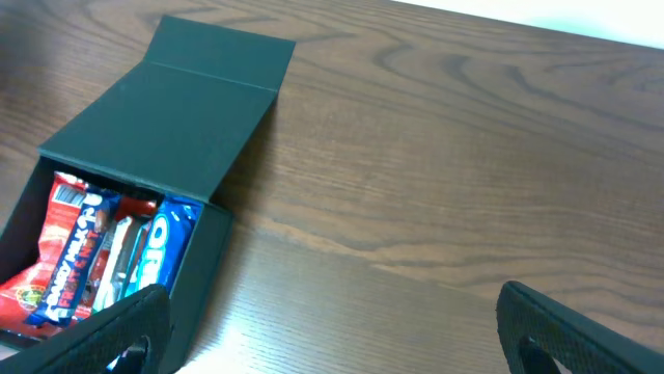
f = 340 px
When shrinking the frame from the left edge only, which survives the crop longest, the blue Oreo pack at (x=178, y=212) or the blue packet at (x=63, y=292)?
the blue Oreo pack
After a quarter turn clockwise of the image, which of the blue Oreo pack or the blue packet at (x=63, y=292) lies closer to the left edge?
the blue packet
Which way do you tap the blue packet at (x=63, y=292), right or left in this view, to close the gap between it and the blue Oreo pack?
right
